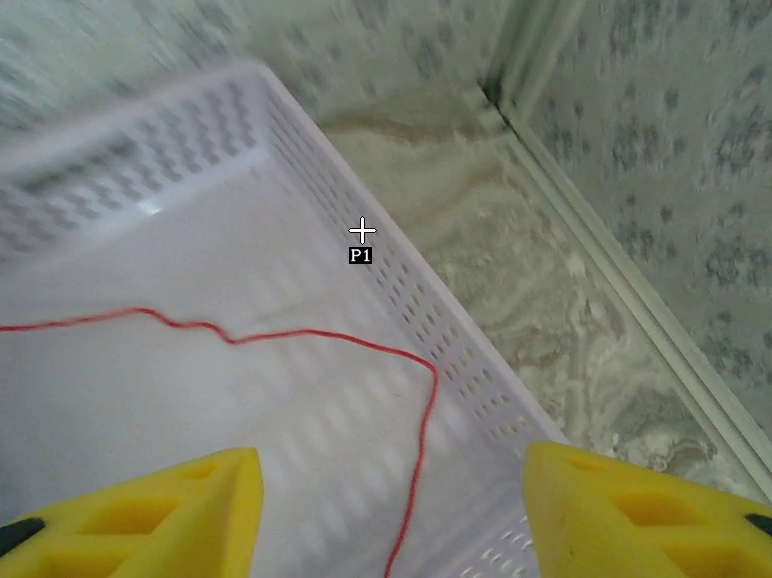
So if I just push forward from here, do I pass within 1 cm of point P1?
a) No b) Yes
a
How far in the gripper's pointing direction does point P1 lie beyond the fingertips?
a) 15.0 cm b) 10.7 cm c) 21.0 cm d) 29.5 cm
c
